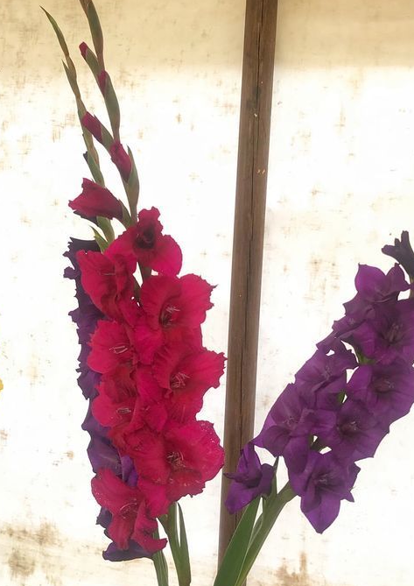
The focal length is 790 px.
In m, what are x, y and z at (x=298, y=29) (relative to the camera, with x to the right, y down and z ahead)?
(0.17, -0.49, 1.49)

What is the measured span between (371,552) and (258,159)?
749mm

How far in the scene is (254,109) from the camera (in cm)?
146

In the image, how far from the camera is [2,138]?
5.52ft

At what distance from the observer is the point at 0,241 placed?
1684mm

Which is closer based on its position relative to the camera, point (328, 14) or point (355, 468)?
point (355, 468)

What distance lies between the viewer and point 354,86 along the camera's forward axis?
1451 mm

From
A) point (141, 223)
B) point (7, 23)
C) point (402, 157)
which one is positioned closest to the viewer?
point (141, 223)

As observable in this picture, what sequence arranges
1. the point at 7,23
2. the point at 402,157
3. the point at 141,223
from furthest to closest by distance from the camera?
1. the point at 7,23
2. the point at 402,157
3. the point at 141,223

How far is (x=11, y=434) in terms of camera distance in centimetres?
169

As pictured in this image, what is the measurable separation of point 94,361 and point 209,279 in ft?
2.74

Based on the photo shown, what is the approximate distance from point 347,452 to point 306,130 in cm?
86

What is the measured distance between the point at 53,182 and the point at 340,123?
60cm

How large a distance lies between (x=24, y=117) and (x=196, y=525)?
0.92 meters

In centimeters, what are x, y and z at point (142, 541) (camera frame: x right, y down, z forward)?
(-6, 24, 75)

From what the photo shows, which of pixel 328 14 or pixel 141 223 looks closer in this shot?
pixel 141 223

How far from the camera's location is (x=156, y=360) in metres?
0.72

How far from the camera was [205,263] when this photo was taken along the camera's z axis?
1.54 metres

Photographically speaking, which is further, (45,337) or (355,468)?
(45,337)

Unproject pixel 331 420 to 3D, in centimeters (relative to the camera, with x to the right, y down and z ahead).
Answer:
(12, 12, 75)

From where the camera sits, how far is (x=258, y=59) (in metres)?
1.45

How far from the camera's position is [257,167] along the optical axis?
146cm

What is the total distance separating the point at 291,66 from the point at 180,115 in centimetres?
23
